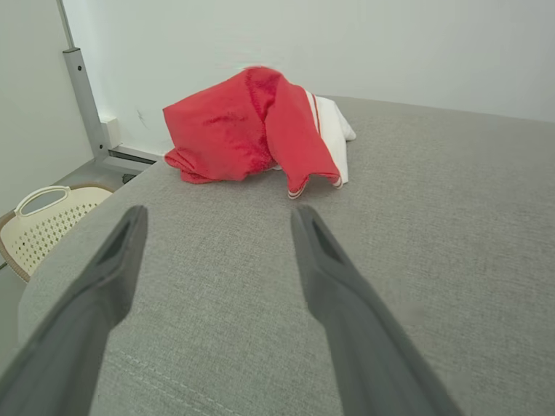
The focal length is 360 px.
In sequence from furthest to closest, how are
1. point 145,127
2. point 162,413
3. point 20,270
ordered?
point 145,127 > point 20,270 > point 162,413

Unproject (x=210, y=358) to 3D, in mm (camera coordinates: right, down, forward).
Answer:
(-40, 92, 210)

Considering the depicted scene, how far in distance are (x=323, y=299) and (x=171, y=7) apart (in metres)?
0.868

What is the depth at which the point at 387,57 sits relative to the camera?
67.5 cm

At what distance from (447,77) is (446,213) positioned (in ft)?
1.497

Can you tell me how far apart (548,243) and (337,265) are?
254 mm

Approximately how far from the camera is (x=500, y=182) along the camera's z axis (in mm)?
331

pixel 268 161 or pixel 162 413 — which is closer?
pixel 162 413

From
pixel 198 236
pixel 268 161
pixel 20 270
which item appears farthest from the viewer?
pixel 20 270

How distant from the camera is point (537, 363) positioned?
21.2 centimetres

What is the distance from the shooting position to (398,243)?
0.906 feet

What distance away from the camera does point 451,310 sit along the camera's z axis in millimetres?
235

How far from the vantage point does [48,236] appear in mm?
693

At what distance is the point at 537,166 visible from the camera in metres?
0.354

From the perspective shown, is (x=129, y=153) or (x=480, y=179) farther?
(x=129, y=153)

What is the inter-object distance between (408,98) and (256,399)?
64.1 cm

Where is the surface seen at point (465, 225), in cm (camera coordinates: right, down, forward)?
(13.9, 1.3, 28.9)

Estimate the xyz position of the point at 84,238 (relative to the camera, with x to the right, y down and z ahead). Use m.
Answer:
(-0.176, 0.029, 0.298)

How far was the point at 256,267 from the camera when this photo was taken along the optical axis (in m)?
0.260

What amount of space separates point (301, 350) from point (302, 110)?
0.671 ft

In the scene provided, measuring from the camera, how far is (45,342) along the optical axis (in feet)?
0.189

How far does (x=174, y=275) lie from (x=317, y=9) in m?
0.613

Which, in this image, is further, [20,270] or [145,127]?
[145,127]
